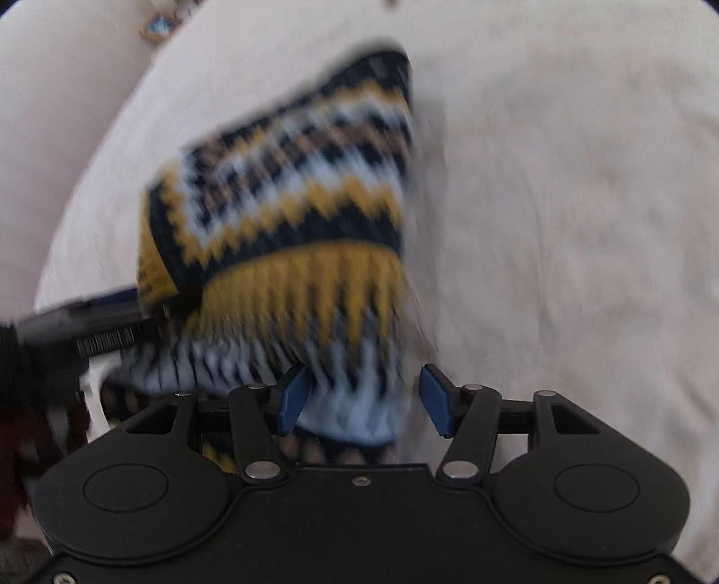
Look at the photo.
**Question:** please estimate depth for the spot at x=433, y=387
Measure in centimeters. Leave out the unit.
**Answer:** 11

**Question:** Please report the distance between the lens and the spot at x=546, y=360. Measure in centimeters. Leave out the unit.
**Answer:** 13

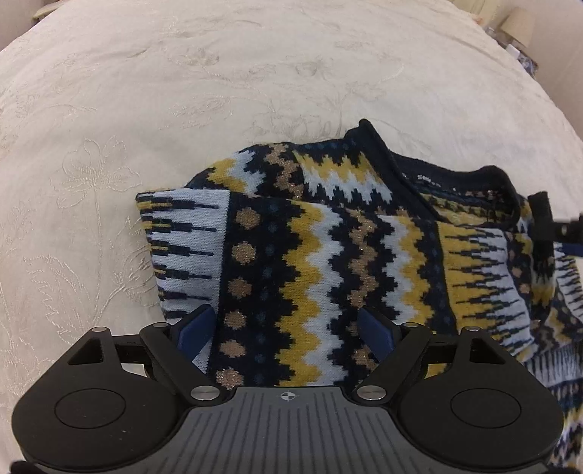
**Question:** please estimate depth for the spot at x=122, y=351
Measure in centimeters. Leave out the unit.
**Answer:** 8

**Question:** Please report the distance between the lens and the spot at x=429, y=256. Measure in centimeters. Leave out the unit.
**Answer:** 17

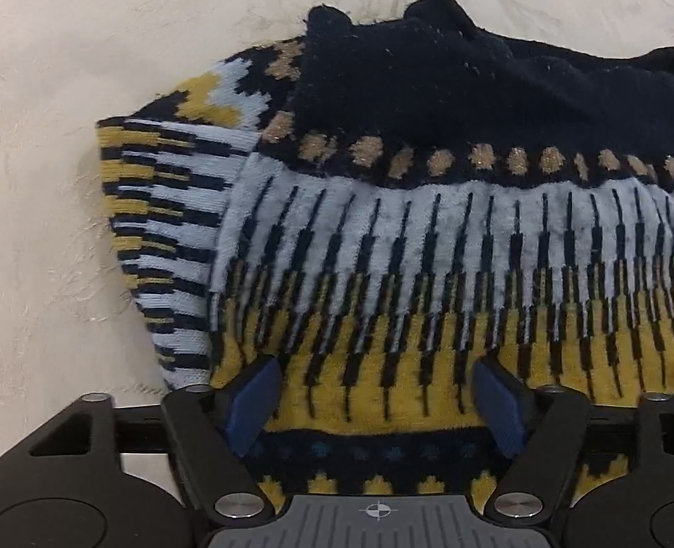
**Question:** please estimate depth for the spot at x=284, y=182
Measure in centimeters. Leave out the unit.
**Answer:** 15

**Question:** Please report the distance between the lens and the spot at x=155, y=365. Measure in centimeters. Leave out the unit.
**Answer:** 14

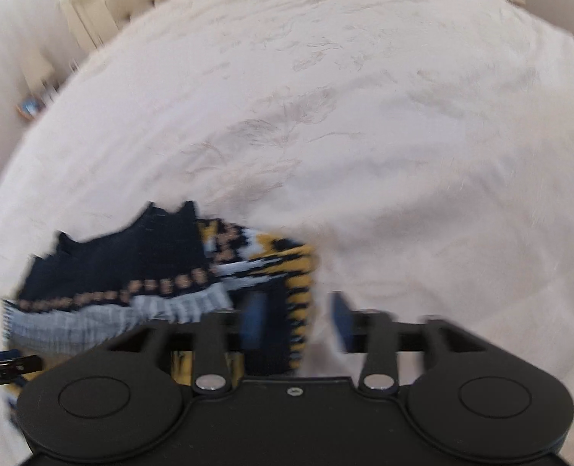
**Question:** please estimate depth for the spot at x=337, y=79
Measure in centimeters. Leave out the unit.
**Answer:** 31

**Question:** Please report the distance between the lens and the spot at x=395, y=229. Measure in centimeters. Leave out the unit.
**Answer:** 19

